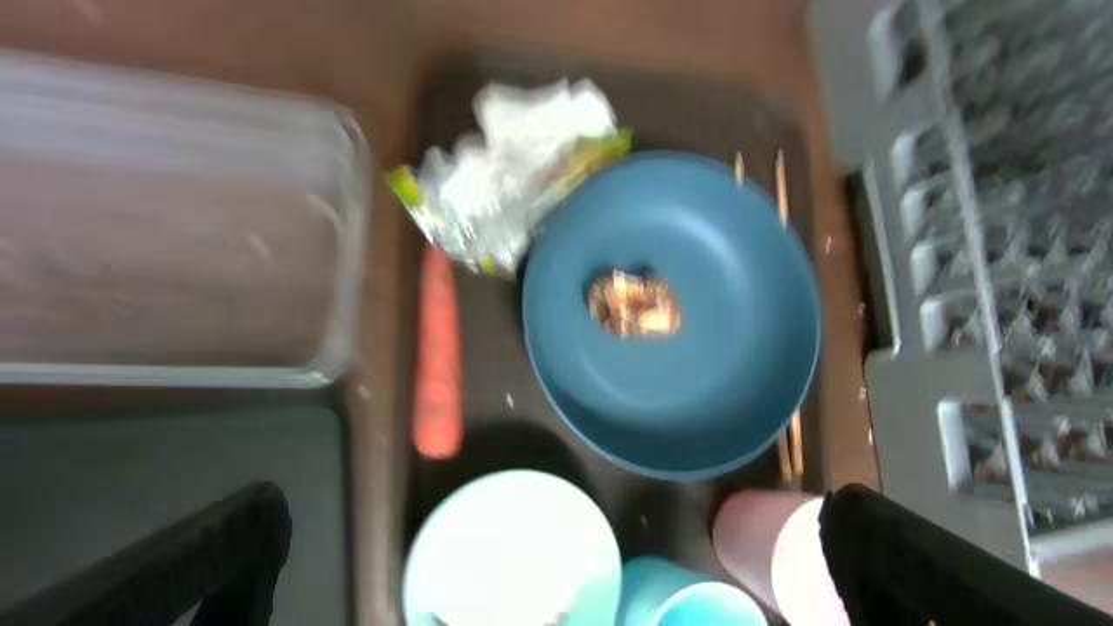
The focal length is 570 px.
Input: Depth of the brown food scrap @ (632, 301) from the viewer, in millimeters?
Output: Close to 372 millimeters.
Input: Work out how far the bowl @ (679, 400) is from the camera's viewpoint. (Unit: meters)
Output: Estimated at 0.395 meters.
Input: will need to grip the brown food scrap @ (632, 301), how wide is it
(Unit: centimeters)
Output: About 3.9 centimeters across.
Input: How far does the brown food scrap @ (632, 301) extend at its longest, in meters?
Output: Roughly 0.057 meters at its longest.
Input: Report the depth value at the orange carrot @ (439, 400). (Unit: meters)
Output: The depth is 0.331 meters.
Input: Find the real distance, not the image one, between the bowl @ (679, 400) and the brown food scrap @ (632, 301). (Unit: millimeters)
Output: Best guess: 81 millimeters.
